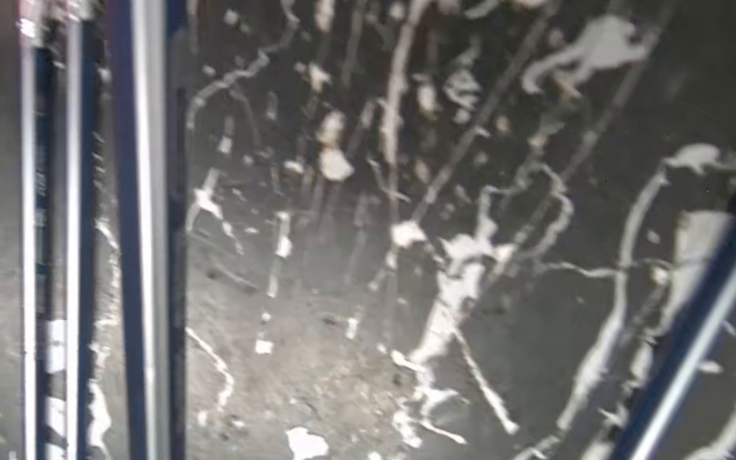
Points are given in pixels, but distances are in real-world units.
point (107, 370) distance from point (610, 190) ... 13.0 cm
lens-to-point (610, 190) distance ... 15.7 cm
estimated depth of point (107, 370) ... 16.2 cm
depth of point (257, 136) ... 14.6 cm
